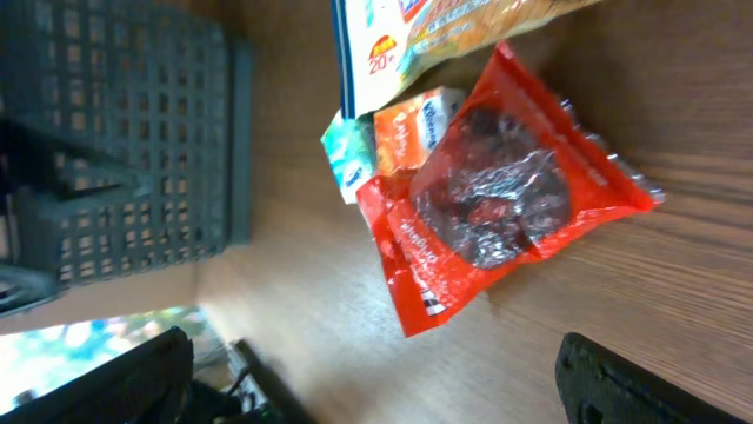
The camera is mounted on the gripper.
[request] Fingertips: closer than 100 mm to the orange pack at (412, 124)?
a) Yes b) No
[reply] b
